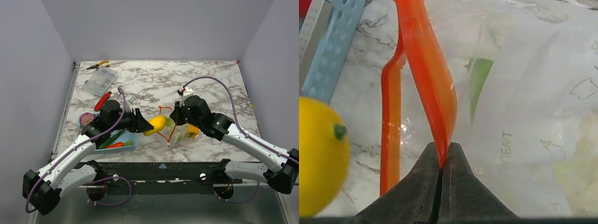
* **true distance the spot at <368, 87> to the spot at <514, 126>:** 6.1 in
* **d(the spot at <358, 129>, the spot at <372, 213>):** 12.1 in
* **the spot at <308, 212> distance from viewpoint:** 5.8 in
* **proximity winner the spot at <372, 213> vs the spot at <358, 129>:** the spot at <372, 213>
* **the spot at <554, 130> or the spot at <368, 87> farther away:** the spot at <368, 87>
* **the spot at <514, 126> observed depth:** 12.2 in
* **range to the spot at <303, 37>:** 12.2 in
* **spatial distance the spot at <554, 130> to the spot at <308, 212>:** 8.2 in
